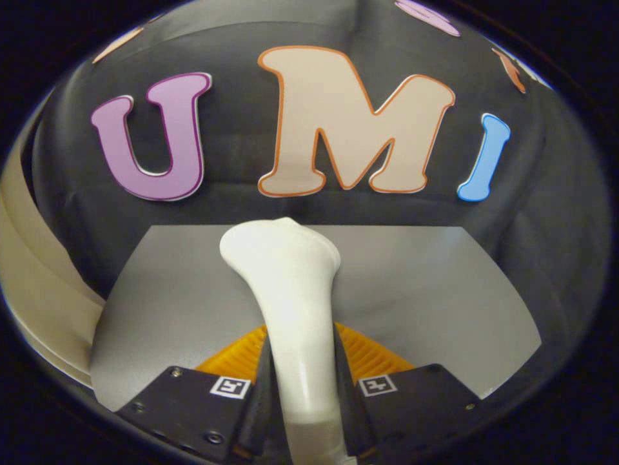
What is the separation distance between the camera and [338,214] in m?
0.43

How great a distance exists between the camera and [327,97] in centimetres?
25.3

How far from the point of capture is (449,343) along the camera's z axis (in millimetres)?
138

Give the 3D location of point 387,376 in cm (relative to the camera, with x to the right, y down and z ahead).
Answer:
(3.2, 6.7, 6.2)

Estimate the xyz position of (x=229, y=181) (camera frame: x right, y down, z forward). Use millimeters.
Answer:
(-147, -108, 359)

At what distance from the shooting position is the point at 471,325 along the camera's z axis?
152mm

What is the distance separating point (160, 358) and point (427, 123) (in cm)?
52.1

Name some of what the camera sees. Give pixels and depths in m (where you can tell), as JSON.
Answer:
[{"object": "white garment steamer", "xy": [289, 290]}, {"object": "pale curved band", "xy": [29, 285]}, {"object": "black cloth wall", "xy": [535, 214]}, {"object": "grey tabletop", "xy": [425, 290], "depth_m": 0.195}]

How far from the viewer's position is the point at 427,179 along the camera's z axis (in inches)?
15.46

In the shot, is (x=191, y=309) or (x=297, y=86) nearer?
(x=191, y=309)

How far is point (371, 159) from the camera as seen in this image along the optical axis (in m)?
0.34

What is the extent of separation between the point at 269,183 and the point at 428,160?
31.9 centimetres

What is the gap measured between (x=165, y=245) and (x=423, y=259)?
1.061 ft

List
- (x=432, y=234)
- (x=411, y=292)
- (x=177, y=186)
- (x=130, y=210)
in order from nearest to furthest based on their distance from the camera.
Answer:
(x=411, y=292) < (x=432, y=234) < (x=177, y=186) < (x=130, y=210)

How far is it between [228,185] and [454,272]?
400mm

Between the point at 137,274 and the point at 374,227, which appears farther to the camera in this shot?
the point at 374,227

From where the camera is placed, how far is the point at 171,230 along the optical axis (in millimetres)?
244

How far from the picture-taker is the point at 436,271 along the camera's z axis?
22.1 cm
